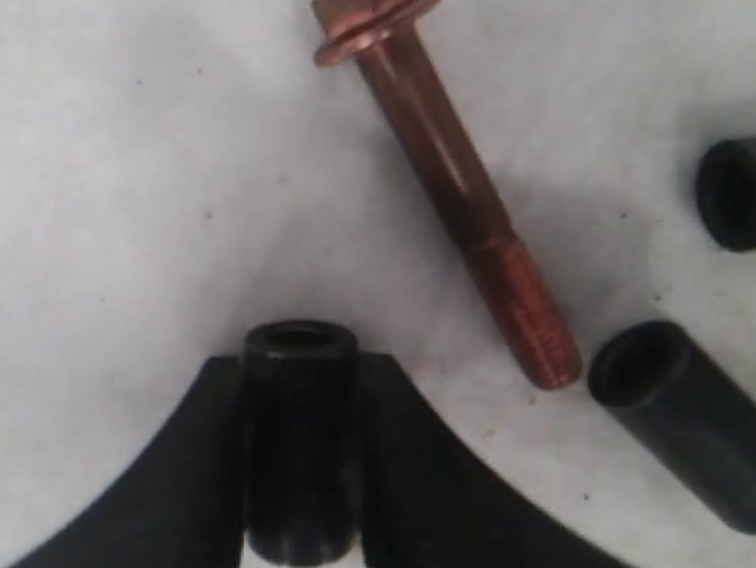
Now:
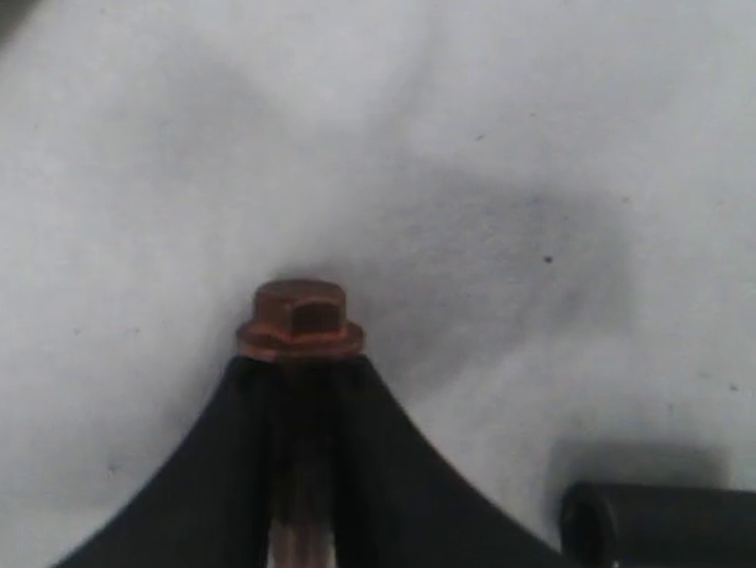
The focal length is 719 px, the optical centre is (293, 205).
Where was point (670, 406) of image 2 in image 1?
out of view
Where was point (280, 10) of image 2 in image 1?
out of view
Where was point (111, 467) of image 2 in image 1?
[230, 235]
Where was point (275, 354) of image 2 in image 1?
moved
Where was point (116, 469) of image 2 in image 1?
[235, 236]
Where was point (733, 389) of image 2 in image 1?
out of view
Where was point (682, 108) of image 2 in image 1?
out of view
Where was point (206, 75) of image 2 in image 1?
out of view
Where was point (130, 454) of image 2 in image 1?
[247, 218]
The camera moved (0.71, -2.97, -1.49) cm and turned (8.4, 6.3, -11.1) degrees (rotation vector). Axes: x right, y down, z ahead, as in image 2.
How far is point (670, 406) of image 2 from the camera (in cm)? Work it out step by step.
Match in image 1: out of view, so can't triangulate
Depth ≈ 15.1 cm
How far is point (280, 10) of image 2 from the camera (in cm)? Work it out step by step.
Match in image 1: out of view, so can't triangulate
Depth ≈ 13.3 cm
